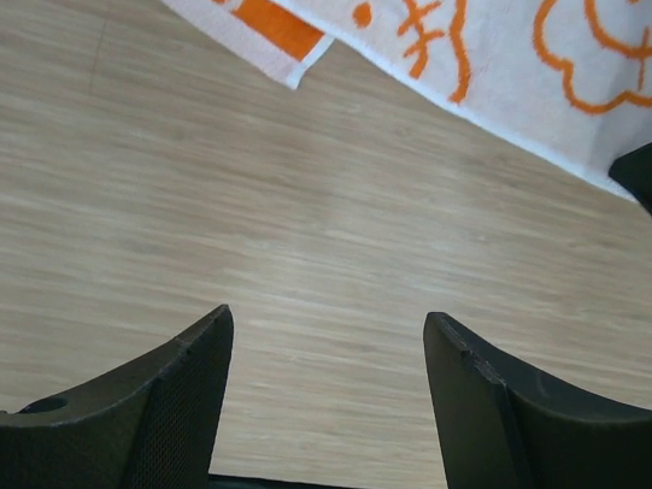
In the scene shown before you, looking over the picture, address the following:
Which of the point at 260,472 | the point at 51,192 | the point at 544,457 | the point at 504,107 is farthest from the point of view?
the point at 260,472

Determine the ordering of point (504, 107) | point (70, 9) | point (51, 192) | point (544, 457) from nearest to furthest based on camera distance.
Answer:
point (544, 457)
point (70, 9)
point (51, 192)
point (504, 107)

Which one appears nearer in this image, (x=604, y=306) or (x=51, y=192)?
(x=51, y=192)

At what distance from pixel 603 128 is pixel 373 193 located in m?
0.157

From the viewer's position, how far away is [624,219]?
32.1 cm

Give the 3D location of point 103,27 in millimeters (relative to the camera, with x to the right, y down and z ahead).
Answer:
(-115, -112, 251)

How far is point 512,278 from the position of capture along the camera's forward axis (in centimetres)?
32.0

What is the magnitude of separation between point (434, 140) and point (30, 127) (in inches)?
8.89

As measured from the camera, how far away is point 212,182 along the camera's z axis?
0.278 meters

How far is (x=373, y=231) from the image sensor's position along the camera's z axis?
0.980 feet

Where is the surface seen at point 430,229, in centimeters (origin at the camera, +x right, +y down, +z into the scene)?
(6.8, -0.9, 30.3)

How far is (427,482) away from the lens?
13.99 inches

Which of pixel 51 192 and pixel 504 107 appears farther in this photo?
pixel 504 107

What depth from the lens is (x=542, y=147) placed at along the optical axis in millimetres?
298

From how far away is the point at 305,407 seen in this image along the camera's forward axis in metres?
0.324

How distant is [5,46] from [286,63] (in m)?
0.142

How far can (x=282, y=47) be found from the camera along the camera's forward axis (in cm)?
26.5

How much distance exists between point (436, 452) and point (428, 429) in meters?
0.023

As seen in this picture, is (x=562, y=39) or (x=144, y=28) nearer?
(x=144, y=28)

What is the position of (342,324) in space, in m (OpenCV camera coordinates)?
(0.011, 0.053, 0.312)

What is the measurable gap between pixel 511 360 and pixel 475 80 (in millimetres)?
226

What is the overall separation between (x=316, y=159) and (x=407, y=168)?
57 mm

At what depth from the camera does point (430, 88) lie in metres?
0.279
